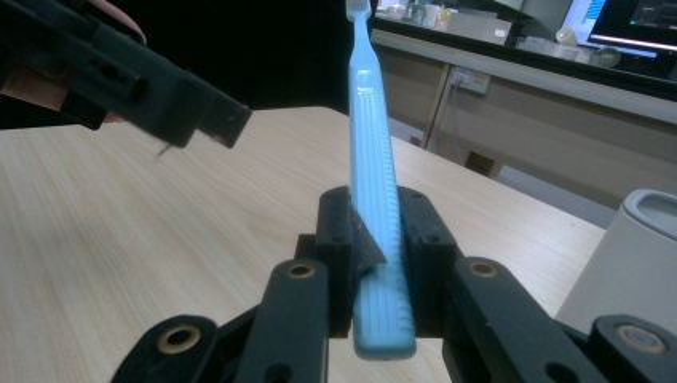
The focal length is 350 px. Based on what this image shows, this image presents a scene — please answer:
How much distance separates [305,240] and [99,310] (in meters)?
0.186

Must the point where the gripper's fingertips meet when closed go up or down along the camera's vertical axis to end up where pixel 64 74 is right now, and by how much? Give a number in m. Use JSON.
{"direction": "up", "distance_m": 0.048}

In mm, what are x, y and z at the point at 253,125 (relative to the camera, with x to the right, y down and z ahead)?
(-124, -100, 511)

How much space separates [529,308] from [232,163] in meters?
0.372

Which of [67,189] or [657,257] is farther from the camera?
[67,189]

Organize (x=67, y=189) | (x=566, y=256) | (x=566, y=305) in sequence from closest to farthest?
(x=566, y=305) → (x=67, y=189) → (x=566, y=256)

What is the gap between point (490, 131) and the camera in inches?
60.20

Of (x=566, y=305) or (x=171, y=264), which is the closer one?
(x=566, y=305)

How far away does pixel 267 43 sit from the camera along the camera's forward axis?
1.134 meters

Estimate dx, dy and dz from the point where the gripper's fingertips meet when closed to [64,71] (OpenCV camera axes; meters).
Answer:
(-0.099, -0.049, 0.001)

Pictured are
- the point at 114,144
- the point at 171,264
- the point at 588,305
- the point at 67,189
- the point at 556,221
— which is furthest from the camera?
the point at 556,221

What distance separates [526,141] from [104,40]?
158.8 cm

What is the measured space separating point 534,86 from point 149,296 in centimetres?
153.8

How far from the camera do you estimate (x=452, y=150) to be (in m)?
1.684

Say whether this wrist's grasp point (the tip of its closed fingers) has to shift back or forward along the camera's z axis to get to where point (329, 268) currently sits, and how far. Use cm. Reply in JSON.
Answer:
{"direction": "back", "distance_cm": 3.7}

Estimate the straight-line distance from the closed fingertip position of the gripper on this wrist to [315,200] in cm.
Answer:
24.5

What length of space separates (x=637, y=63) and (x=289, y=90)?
1.537 meters

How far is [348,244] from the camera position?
75 mm

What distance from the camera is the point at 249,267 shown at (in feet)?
0.836

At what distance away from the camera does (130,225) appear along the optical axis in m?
0.271

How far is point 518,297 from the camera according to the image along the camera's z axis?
6.2cm

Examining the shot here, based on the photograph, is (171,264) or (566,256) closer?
(171,264)

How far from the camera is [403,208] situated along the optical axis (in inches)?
3.66

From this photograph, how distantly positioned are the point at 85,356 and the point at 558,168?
1588 millimetres

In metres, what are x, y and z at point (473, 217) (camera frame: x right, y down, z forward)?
(0.152, 0.028, 0.385)

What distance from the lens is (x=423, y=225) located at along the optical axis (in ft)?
0.268

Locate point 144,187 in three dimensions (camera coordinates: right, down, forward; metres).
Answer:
(-0.179, -0.005, 0.321)
